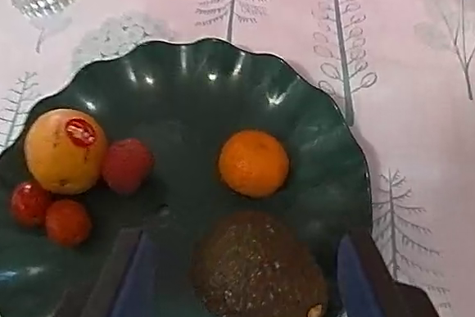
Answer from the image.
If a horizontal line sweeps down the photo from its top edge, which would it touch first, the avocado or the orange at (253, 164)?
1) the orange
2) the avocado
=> 1
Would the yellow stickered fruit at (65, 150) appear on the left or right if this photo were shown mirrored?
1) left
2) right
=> 2
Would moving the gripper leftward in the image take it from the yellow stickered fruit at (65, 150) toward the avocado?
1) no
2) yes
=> 1
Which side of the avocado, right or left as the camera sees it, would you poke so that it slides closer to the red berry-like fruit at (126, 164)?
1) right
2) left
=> 1
